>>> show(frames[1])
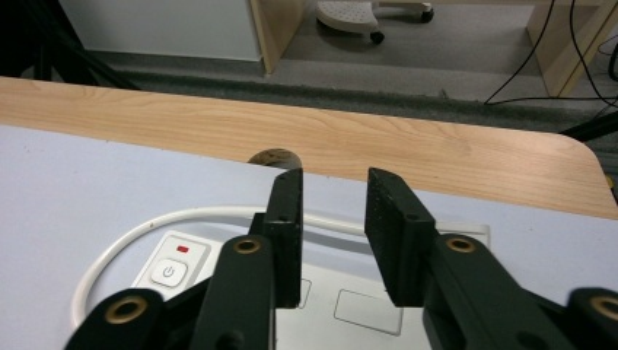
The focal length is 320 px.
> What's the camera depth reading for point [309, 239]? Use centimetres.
Approx. 20.0cm
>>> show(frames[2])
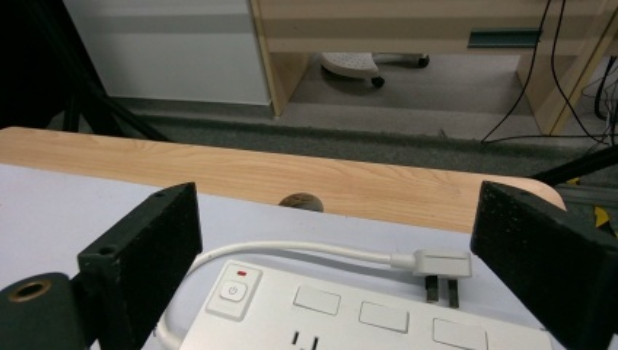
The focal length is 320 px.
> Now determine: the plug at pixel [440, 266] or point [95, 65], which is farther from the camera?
Point [95, 65]
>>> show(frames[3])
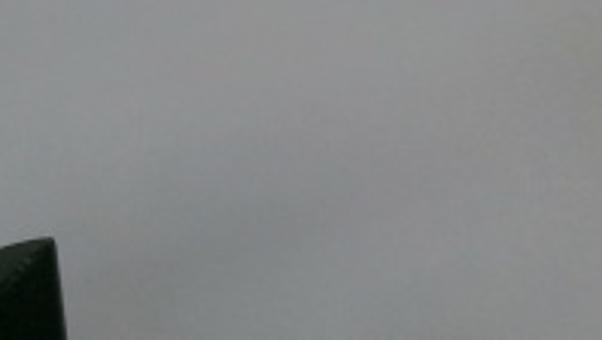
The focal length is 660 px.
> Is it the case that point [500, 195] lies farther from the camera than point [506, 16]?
No
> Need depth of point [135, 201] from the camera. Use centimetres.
Approx. 19.8cm
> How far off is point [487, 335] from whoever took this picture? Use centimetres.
Approx. 17.4cm
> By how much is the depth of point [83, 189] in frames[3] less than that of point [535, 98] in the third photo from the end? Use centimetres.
103.1cm
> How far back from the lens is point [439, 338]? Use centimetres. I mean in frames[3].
Approx. 17.2cm
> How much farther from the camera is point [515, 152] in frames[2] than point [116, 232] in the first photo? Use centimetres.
104.0cm
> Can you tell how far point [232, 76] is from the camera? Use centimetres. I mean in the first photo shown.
Approx. 151.3cm
